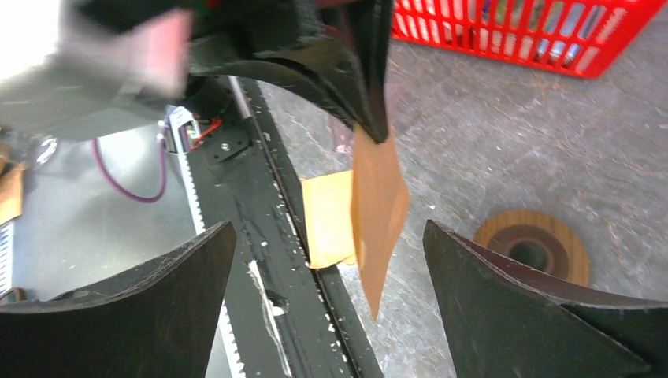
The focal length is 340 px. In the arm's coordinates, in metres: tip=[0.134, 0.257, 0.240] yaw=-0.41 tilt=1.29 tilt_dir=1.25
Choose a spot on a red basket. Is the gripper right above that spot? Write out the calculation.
Red basket: at (566, 37)
Spot straight below the gripper: (328, 229)
Gap right in the image: about 0.185 m
Gap up in the image: about 0.210 m
Image right, in the arm's axes = (cos(yaw), sin(yaw)) = (cos(-0.41), sin(-0.41)) = (0.917, -0.399)
Image up, in the arm's axes = (-sin(yaw), cos(yaw)) = (0.399, 0.917)
Move = gap right * image right + gap up * image up = 0.185 * (0.917, -0.399) + 0.210 * (0.399, 0.917) = (0.253, 0.119) m
Target = tip + move = (0.134, 0.257) + (0.253, 0.119) = (0.387, 0.376) m
Length of the move = sqrt(0.253^2 + 0.119^2) = 0.280 m
Lined up (within 0.02 m)? 0.280 >= 0.02, so no
